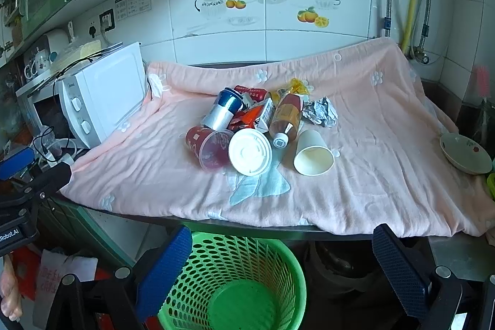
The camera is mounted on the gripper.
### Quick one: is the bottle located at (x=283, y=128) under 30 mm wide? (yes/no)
No

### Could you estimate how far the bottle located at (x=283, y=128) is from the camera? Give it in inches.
19.1 in.

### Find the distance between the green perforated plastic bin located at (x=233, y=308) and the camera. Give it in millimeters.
Its depth is about 489 mm.

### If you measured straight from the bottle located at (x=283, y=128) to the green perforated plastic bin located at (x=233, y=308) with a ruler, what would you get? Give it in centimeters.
47.7 cm or so.

